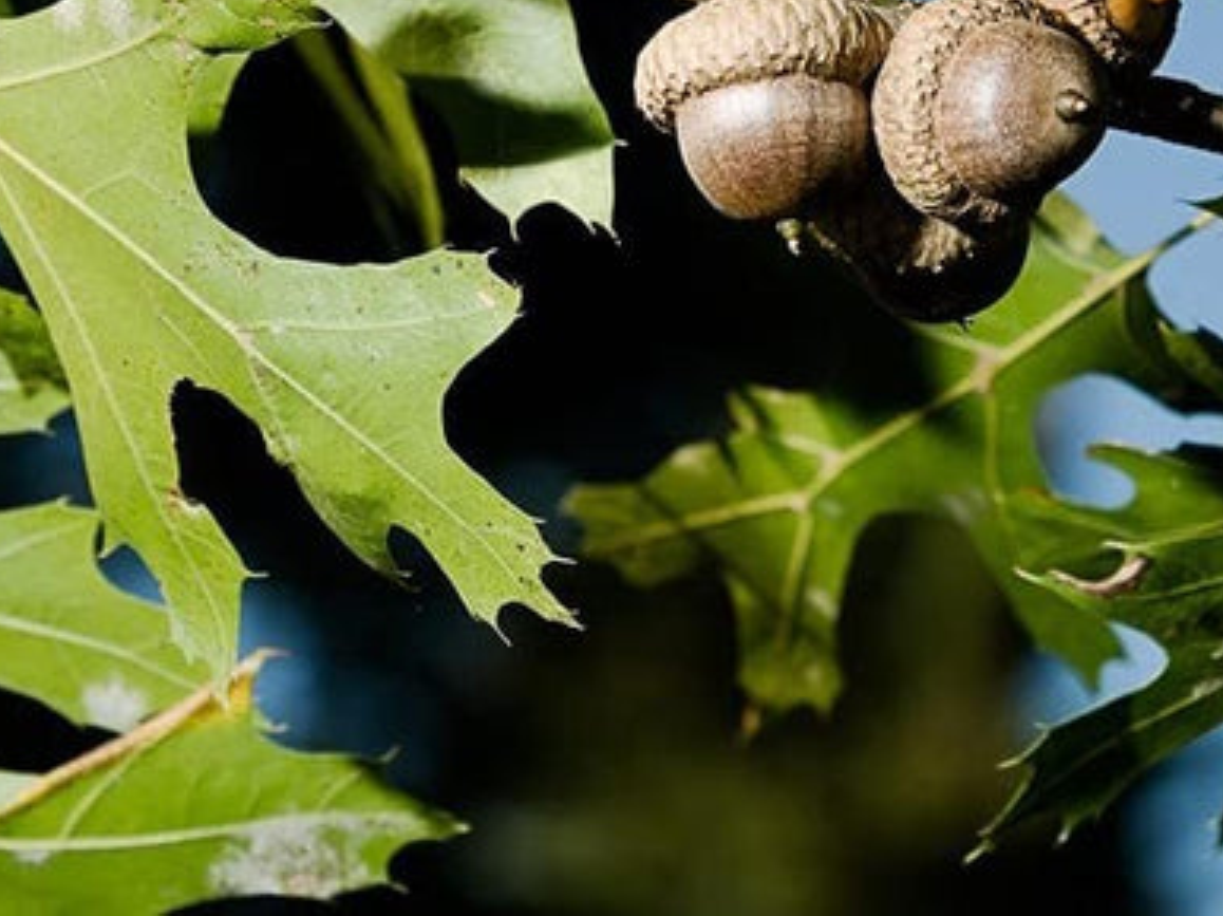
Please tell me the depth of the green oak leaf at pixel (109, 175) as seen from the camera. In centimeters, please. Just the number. 30.7
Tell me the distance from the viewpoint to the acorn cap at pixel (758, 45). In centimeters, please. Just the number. 27.7
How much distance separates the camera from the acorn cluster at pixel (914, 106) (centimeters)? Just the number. 28.1
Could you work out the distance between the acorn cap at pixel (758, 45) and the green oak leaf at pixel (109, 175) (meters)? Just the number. 0.055
